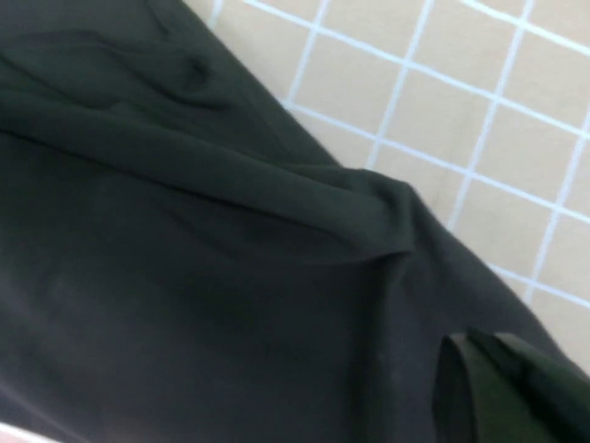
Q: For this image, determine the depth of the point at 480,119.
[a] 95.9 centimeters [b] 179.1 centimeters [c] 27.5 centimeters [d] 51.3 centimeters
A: [c]
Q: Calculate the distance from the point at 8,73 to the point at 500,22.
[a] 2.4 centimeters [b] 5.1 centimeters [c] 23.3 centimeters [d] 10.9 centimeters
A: [c]
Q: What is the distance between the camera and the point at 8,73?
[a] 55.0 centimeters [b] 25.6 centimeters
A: [b]
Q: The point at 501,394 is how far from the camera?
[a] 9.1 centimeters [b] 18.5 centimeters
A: [a]
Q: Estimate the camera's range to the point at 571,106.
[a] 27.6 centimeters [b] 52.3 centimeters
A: [a]
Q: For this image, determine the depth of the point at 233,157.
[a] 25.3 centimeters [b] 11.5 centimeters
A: [a]
